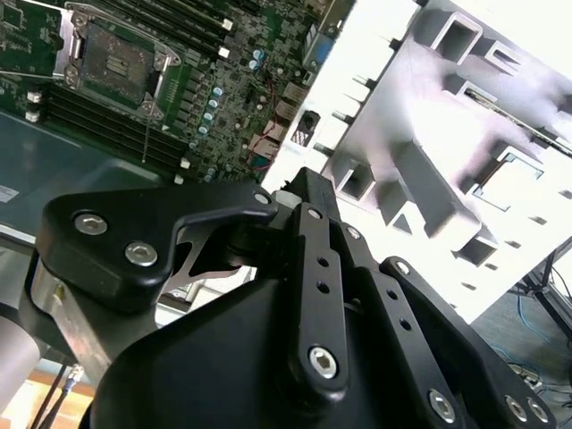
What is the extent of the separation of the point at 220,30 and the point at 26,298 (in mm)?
276

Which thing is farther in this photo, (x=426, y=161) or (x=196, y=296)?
(x=426, y=161)

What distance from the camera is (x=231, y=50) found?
1.014 feet

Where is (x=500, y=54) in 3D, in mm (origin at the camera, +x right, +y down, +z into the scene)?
(185, -136, 300)

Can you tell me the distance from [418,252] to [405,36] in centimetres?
25.3

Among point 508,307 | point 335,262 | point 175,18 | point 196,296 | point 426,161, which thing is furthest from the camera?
point 508,307

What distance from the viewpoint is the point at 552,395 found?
1926 mm

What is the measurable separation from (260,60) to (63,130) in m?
0.21

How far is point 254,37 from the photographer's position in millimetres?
305

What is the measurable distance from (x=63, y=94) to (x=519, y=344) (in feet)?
6.85

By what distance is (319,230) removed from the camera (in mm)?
110

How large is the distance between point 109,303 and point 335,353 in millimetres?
45

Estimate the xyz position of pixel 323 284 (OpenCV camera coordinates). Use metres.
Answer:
(0.009, 0.017, 0.085)

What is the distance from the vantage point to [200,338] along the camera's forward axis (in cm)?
6.3

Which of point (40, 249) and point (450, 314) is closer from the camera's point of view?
point (40, 249)

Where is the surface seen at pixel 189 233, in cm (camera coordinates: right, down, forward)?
(-2.5, 0.5, 9.2)

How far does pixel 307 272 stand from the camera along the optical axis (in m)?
0.09

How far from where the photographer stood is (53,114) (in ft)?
1.13

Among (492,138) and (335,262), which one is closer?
(335,262)

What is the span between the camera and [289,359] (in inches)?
2.42

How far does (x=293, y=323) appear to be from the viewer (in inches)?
2.72

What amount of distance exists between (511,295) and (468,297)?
1.34 meters

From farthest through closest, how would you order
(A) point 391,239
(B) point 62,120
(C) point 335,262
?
(A) point 391,239, (B) point 62,120, (C) point 335,262
